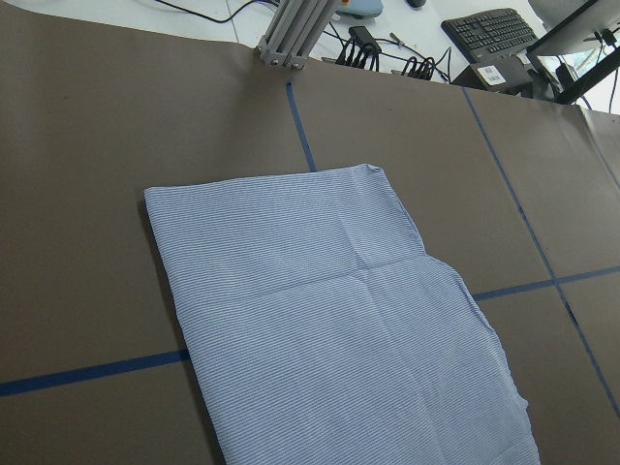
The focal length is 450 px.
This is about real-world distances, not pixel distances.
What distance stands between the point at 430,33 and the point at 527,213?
59.0cm

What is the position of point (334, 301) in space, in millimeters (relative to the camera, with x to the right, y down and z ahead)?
(27, 74, 500)

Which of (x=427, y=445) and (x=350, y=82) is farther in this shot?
(x=350, y=82)

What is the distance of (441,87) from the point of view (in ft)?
2.713

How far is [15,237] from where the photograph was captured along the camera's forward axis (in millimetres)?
385

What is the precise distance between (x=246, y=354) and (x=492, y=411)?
0.312 m

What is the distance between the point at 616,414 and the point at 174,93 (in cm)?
75.1

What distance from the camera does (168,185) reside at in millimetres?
476

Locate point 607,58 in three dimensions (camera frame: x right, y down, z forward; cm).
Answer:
(73.4, -43.6, 110.5)

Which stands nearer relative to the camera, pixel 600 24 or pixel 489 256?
pixel 489 256

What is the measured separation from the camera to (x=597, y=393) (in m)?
0.650

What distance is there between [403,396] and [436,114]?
494 mm

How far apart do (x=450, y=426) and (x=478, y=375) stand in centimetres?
8.4

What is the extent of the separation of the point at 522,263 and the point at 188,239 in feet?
1.703

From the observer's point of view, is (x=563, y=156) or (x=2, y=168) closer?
(x=2, y=168)

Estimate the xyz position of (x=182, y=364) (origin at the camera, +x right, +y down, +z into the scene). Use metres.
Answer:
(-0.114, 0.116, 0.403)

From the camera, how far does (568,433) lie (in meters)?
0.587

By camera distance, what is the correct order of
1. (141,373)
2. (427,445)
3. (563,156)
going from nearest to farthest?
(141,373) < (427,445) < (563,156)

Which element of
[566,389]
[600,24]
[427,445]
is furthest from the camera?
[600,24]

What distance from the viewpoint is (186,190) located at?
482 mm

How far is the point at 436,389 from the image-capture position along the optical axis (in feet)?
1.692

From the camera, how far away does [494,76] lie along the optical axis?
3.392 feet

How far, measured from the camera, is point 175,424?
379 millimetres
